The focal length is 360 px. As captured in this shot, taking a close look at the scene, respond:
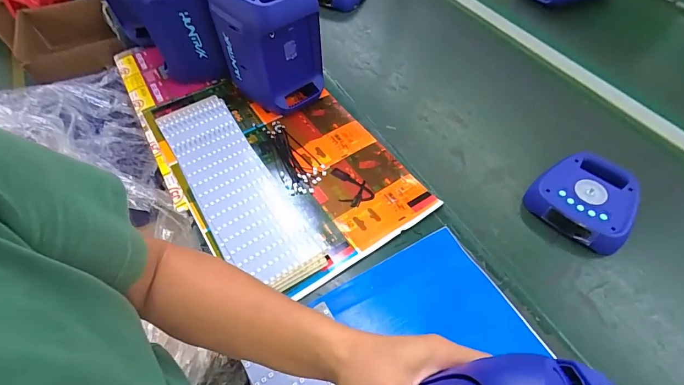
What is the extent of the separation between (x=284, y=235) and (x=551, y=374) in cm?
45.3

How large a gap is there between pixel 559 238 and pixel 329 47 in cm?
68.6

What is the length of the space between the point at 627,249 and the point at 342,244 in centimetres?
46.1

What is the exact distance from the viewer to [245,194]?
0.646 meters

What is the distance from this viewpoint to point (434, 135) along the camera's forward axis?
0.730m

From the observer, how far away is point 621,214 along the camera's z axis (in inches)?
21.77

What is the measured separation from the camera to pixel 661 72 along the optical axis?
1.029m

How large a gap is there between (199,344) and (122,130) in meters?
0.954

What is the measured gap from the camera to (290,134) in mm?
728

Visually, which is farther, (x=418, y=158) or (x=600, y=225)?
(x=418, y=158)

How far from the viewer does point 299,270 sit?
0.551m

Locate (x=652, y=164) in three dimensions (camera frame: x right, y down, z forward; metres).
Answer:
(0.583, -0.053, 0.649)

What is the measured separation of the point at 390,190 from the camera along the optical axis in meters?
0.642

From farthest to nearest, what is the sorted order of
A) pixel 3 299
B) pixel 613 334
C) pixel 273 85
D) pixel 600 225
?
pixel 273 85 > pixel 600 225 > pixel 613 334 > pixel 3 299

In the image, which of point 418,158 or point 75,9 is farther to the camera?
point 75,9

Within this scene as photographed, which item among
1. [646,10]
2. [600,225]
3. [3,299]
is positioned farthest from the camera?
[646,10]

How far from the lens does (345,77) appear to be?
839 mm

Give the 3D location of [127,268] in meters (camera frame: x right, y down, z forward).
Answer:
(-0.170, 0.060, 0.292)

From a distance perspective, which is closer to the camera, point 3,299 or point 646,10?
point 3,299

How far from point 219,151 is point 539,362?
63.5cm

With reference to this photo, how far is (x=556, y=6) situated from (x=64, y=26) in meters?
1.707

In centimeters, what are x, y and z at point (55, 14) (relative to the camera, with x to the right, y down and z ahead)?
(-106.2, -66.2, 138.5)

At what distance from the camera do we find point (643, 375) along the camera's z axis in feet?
1.506
